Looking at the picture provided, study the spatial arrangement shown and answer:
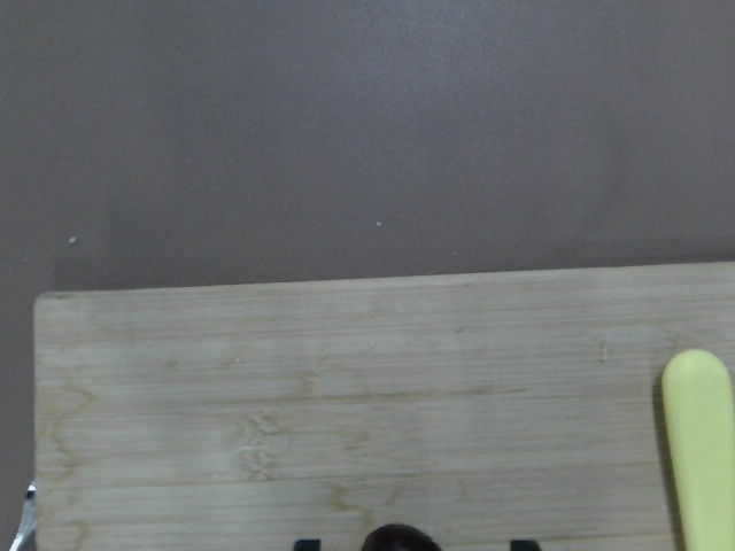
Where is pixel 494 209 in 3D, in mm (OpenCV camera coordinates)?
(46, -23, 193)

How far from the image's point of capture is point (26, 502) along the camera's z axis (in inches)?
7.26

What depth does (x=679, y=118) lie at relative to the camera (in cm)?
19.5

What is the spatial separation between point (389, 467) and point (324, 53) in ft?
0.494

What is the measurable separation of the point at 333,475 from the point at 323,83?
140mm

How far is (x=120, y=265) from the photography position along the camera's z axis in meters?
0.192

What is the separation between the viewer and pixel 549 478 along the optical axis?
0.178m

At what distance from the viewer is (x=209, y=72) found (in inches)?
7.80

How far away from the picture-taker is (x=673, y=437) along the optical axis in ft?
0.567

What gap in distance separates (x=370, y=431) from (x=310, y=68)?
13.3 centimetres

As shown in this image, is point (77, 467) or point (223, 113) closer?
point (77, 467)

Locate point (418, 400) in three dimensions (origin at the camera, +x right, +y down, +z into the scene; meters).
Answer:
(0.017, 0.043, 0.180)

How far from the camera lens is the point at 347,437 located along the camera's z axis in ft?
0.585

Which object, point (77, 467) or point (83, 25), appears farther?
point (83, 25)

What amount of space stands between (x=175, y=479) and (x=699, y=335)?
18.4 centimetres

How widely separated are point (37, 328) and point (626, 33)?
236 millimetres

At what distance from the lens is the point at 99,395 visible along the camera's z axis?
0.178 m

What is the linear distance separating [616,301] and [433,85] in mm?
101

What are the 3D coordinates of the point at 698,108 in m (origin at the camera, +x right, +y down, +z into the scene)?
(0.122, -0.061, 0.196)

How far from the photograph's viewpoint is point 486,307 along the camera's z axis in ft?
0.597

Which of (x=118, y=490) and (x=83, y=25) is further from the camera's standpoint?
(x=83, y=25)
